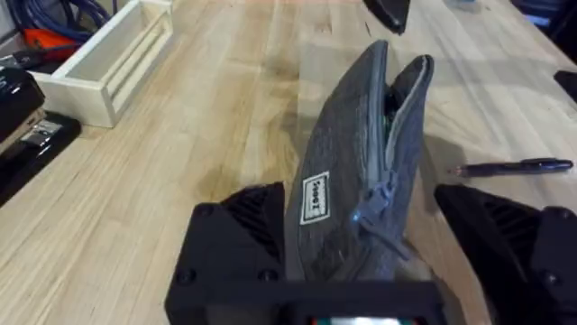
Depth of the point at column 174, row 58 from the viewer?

383 millimetres

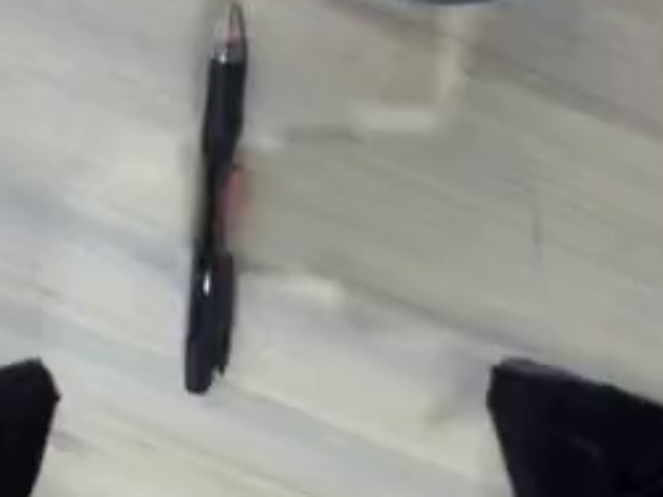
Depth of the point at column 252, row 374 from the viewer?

369 millimetres

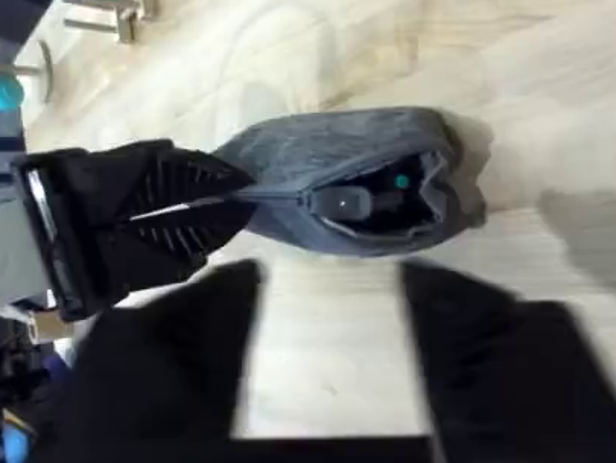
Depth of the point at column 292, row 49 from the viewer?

424 millimetres

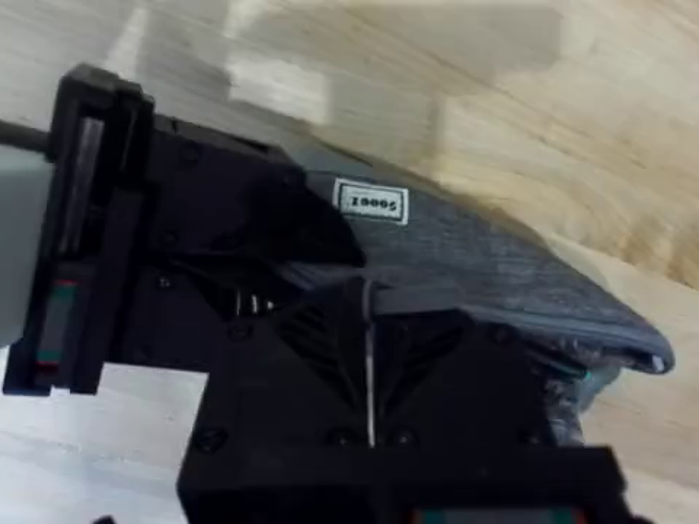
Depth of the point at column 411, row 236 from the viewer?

246 millimetres

